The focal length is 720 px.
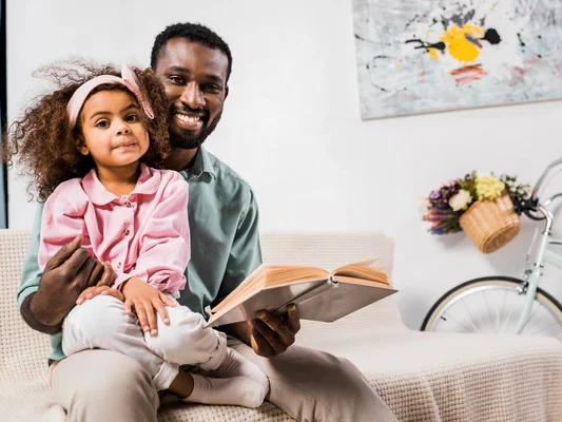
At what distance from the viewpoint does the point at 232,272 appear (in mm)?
1398

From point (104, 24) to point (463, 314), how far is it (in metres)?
2.03

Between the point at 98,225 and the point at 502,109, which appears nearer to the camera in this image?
the point at 98,225

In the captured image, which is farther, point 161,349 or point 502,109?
point 502,109

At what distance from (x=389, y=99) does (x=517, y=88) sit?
53 centimetres

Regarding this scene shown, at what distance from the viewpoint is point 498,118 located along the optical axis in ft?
9.83

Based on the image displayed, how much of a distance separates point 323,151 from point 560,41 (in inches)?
42.5

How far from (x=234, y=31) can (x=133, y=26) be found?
0.47m

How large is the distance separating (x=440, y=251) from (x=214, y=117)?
1779 mm

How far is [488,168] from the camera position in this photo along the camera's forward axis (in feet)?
9.80

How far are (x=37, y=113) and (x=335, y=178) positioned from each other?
201cm

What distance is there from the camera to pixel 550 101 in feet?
9.68

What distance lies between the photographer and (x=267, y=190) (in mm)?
3179

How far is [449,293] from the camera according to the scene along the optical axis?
9.28ft

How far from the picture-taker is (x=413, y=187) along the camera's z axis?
3.05 meters

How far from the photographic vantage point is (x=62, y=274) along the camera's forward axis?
103 centimetres

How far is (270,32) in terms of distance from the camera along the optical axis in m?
3.24

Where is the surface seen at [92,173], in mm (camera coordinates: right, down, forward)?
(-312, -62, 1195)

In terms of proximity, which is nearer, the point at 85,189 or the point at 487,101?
the point at 85,189

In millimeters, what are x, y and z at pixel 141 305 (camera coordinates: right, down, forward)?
(-197, 134, 1022)

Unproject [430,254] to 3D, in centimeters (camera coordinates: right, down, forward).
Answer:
(63, 18, 301)
